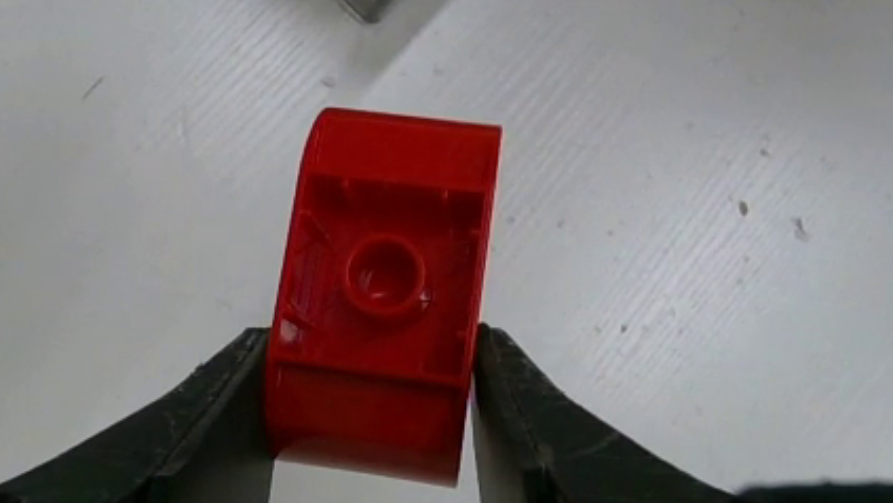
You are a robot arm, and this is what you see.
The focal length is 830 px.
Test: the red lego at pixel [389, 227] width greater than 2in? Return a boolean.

False

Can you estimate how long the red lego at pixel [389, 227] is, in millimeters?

57mm

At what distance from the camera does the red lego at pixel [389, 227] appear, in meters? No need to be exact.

0.14m

